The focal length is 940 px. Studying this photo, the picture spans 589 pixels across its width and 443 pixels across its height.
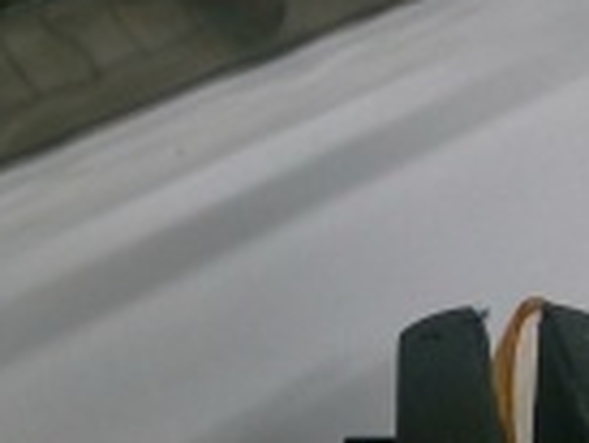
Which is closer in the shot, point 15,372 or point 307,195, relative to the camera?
point 15,372

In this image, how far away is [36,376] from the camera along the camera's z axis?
13.9 centimetres

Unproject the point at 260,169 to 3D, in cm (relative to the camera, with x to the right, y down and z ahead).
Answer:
(-0.5, -0.8, 16.4)

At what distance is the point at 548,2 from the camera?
0.638ft

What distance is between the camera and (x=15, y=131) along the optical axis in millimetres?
154

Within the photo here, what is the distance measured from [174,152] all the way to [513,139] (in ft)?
0.20

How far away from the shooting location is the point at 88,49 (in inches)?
5.90

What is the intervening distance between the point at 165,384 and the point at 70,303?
0.065 feet

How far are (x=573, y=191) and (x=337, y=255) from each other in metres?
0.05

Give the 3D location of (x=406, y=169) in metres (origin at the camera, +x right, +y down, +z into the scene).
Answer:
(0.020, -0.009, 0.166)

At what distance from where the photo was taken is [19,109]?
0.15 m

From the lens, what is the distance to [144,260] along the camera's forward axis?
5.97 inches

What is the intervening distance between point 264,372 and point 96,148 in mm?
50

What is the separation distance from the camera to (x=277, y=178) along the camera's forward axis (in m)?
0.16

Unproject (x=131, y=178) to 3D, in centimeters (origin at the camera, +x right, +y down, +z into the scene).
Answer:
(-2.6, -0.7, 16.1)

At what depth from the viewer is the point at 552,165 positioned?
169mm

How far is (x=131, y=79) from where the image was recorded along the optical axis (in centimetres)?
15.9

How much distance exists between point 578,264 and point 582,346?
6.8 cm
